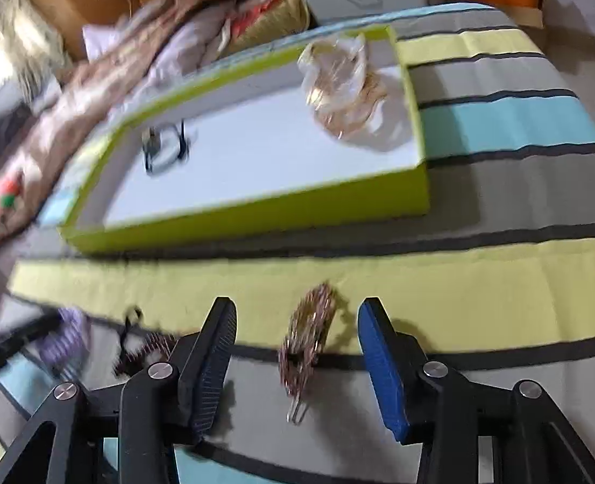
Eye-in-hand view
<question>Give me the depth of the spot at x=303, y=292.
(A) 15.7 cm
(B) 74.1 cm
(C) 34.1 cm</question>
<answer>A</answer>
<question>Give me the depth of the spot at x=219, y=342.
(A) 9.4 cm
(B) 20.0 cm</question>
<answer>A</answer>
<question>Give me the depth of the spot at x=34, y=325.
(A) 114.7 cm
(B) 62.1 cm
(C) 18.2 cm
(D) 33.6 cm</question>
<answer>C</answer>
<question>Give me the depth of the spot at x=88, y=109.
(A) 76.8 cm
(B) 128.0 cm
(C) 213.5 cm
(D) 46.0 cm</question>
<answer>A</answer>
